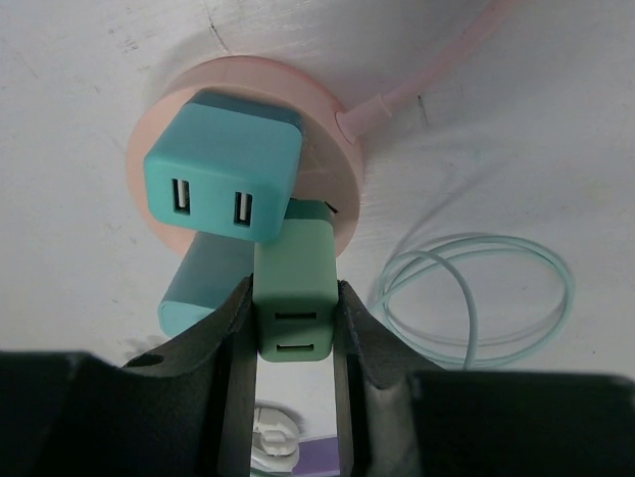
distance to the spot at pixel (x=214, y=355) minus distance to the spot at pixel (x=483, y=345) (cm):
-18.1
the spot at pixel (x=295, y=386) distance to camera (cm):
32.0
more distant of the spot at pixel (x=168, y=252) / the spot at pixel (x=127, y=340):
spot at pixel (x=127, y=340)
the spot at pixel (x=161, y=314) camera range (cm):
15.5
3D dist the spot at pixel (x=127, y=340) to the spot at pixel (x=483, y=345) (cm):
25.9
